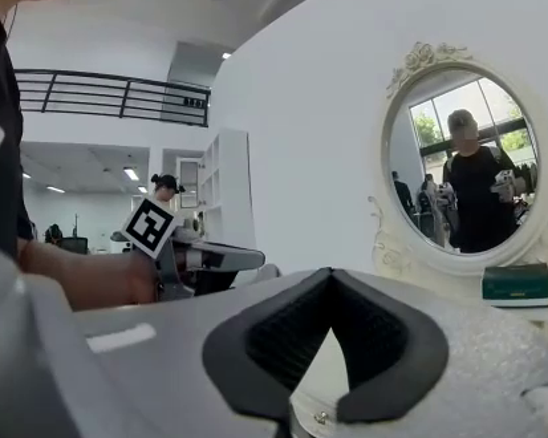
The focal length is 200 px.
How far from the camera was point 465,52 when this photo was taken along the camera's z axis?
25.4 cm

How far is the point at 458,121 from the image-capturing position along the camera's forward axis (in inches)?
14.01

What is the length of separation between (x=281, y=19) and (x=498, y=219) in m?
1.82

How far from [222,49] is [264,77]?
347.8cm

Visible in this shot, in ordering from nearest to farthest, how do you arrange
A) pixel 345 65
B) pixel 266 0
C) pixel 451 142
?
pixel 451 142 → pixel 345 65 → pixel 266 0

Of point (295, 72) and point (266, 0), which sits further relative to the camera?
point (266, 0)

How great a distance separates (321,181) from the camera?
0.88 meters

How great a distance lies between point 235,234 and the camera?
159.0 cm

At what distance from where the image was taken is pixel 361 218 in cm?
70.3

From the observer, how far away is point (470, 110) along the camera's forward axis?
31.6 centimetres

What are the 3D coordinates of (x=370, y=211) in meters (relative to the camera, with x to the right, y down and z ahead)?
(0.338, -0.017, 0.660)

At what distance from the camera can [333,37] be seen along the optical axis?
683 mm

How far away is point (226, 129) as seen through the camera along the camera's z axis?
156.2cm

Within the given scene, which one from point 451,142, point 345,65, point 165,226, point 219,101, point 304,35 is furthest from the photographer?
point 219,101

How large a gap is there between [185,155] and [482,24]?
3.88 m

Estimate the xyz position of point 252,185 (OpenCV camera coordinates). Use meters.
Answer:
(-0.169, -0.257, 1.583)

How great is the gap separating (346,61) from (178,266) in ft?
2.95

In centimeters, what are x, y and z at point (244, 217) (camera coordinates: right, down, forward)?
(-22.6, -1.4, 162.1)

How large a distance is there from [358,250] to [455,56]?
2.411 ft

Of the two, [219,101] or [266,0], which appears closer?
[219,101]

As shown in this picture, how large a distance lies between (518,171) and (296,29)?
1.40 meters

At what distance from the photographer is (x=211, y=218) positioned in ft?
6.65

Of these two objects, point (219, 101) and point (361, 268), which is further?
point (219, 101)
